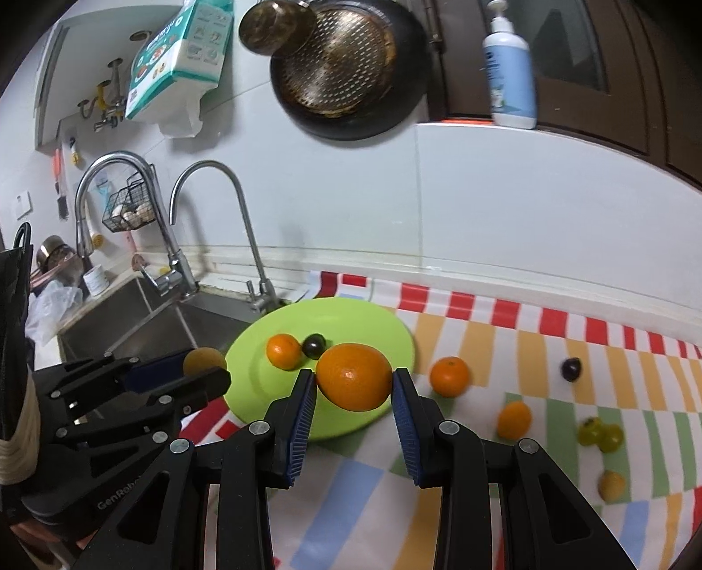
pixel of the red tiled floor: No red tiled floor in view.
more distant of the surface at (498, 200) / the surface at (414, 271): The surface at (414, 271).
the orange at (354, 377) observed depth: 11 cm.
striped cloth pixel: (483, 317)
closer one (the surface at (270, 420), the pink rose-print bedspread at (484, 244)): No pink rose-print bedspread visible.
